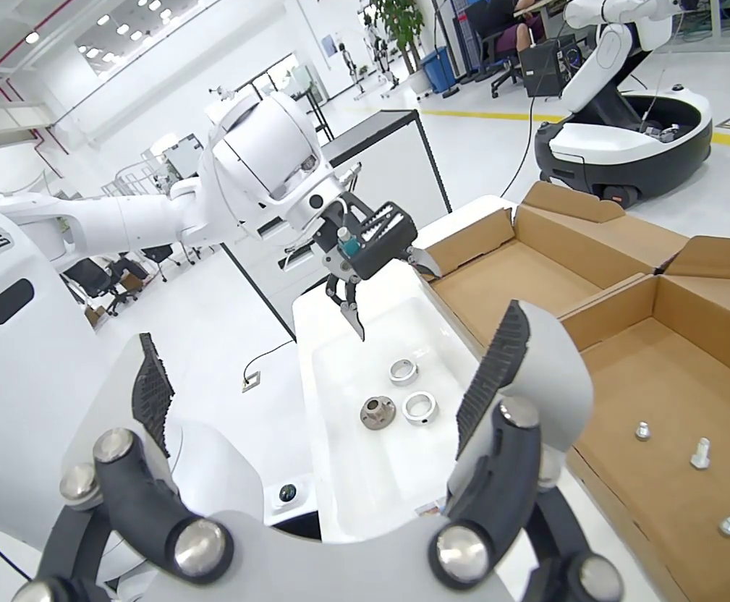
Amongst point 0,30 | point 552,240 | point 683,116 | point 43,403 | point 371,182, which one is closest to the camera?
point 43,403

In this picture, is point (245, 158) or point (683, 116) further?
point (683, 116)

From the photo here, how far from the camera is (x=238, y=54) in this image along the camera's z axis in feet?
18.208

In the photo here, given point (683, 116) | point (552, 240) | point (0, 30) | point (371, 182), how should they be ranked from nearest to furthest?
point (552, 240)
point (371, 182)
point (683, 116)
point (0, 30)

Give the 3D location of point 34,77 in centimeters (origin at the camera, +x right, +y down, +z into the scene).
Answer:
(-543.3, -371.9, 508.2)

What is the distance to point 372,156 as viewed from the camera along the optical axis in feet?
3.552

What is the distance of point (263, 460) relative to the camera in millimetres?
1581

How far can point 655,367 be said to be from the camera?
411 mm

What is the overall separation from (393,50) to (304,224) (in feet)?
20.679

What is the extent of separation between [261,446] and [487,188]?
7.339 ft

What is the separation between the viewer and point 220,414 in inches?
79.91

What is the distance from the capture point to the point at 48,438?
0.312m

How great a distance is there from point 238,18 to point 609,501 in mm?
7252

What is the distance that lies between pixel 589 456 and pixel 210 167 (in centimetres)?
52.7

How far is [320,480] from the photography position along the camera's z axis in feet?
1.298

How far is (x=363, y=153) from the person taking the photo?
42.19 inches

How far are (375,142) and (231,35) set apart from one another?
20.280ft

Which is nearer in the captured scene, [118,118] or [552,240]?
[552,240]

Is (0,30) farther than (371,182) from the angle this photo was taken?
Yes

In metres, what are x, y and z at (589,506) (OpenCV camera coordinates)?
(0.217, 0.199, 0.333)

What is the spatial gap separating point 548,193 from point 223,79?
6.621 metres

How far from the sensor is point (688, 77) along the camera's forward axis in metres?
2.306

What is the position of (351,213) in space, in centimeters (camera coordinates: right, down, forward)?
(-1.8, -8.7, 35.6)
